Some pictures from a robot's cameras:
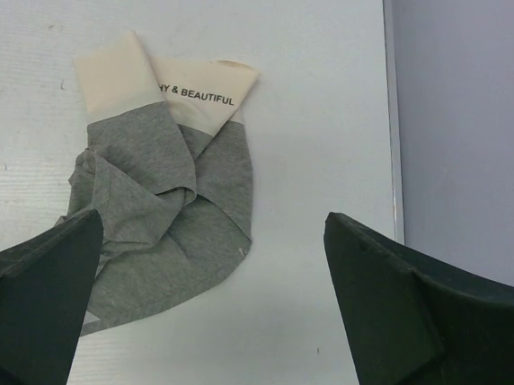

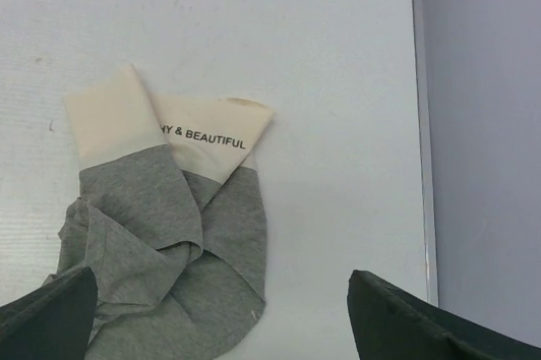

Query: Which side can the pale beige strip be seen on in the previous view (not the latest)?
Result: left
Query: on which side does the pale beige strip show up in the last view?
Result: left
